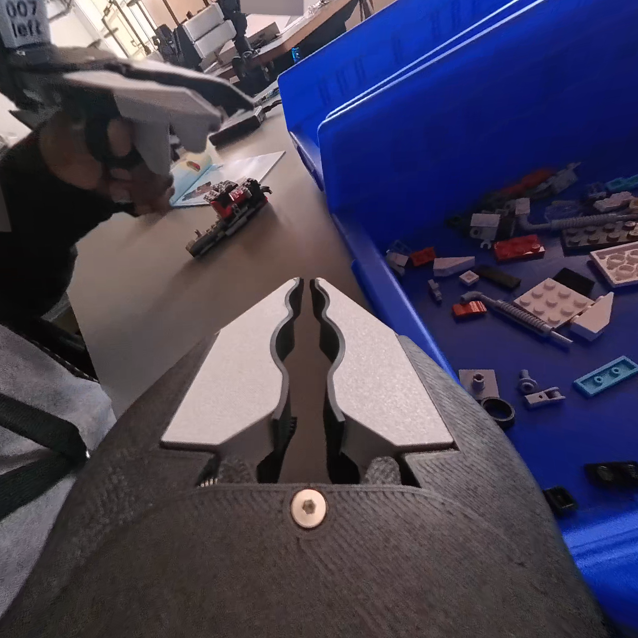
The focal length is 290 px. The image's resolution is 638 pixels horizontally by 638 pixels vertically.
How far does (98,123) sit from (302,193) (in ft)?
0.691

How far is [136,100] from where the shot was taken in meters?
0.173

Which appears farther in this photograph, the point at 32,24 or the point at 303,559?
the point at 32,24

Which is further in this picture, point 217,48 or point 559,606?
point 217,48

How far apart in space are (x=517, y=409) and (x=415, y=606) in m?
0.127

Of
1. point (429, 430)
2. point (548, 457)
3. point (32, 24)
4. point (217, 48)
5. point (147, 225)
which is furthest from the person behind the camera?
point (217, 48)

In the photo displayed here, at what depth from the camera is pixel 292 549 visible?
0.047 metres

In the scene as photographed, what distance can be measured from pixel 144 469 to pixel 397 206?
213mm

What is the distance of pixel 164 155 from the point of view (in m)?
0.205

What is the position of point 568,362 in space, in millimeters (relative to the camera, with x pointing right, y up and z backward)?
(118, -20, -145)

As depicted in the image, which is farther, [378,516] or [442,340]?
[442,340]

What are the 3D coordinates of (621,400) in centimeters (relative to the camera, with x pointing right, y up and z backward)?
(12.7, -3.3, -13.0)

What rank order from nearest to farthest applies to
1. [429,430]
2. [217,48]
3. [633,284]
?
[429,430] → [633,284] → [217,48]

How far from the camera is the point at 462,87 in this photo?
0.553ft

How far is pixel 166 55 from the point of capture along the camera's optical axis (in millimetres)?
1505

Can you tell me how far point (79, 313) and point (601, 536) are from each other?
53.5cm

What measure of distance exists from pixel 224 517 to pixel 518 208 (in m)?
0.240

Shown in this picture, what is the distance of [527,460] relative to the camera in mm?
130

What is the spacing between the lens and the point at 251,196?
0.355m

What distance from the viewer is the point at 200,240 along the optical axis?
346mm

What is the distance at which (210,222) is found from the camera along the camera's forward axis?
0.408 metres

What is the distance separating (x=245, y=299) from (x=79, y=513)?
0.230 metres

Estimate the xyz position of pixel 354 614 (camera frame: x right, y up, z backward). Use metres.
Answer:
(0.005, -0.040, -0.042)
